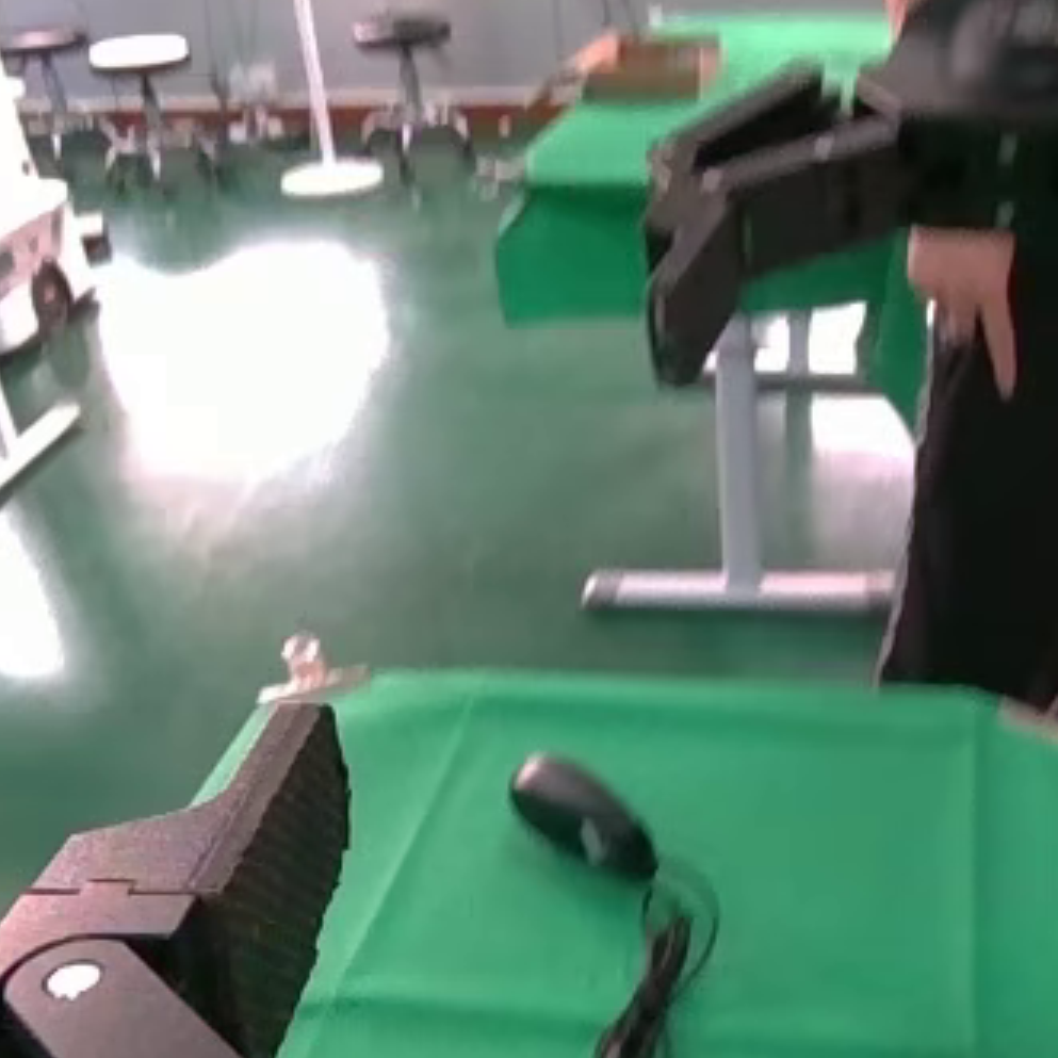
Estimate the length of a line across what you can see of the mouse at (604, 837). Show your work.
Actual size ≈ 9.9 cm
Endpoints: (522, 764), (649, 877)
Size in pixels = sqrt((649 - 522)^2 + (877 - 764)^2) = 170 px
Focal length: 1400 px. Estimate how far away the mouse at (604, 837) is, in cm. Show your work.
Distance = focal length * actual size / size in pixels = 1400 * 9.9 / 170 = 81.5 cm
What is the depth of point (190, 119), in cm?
474.3
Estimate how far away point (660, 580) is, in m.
2.299
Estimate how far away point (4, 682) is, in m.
2.248
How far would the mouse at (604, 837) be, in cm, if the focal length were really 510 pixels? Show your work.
Distance = focal length * actual size / size in pixels = 510 * 9.9 / 170 = 29.7 cm
